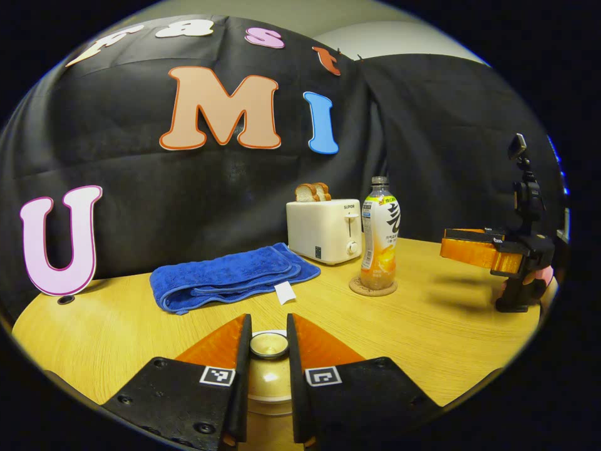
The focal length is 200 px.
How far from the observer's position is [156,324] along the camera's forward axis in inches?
8.70

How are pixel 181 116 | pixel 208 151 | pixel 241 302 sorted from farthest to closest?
pixel 208 151 → pixel 181 116 → pixel 241 302

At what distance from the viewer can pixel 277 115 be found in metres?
0.602

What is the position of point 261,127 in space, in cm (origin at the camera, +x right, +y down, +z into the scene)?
(-11.4, -36.2, 57.2)

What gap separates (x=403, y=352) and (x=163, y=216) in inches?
24.46

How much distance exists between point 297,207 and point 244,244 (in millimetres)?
225

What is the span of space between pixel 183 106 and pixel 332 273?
629mm

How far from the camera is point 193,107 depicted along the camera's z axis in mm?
402

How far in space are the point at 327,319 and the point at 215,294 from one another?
200 mm

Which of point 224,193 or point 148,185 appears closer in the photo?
point 148,185

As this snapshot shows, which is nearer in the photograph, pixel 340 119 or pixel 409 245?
pixel 409 245

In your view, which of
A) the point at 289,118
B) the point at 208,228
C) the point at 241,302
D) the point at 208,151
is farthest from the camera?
the point at 289,118

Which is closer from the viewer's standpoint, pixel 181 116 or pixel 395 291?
pixel 395 291

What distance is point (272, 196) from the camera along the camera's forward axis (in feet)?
2.201

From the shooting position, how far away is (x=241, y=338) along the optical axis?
0.318ft

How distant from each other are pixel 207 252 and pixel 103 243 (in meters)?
0.337

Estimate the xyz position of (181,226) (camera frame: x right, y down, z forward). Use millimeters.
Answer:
(-340, 2, 507)

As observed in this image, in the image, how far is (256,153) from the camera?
23.23 inches

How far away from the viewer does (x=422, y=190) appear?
0.944 m

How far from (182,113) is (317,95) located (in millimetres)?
585

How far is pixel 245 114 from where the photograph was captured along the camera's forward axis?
0.517m

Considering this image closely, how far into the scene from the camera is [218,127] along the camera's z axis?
47.3cm

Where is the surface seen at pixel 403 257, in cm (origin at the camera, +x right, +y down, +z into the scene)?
(30.7, 10.2, 53.3)
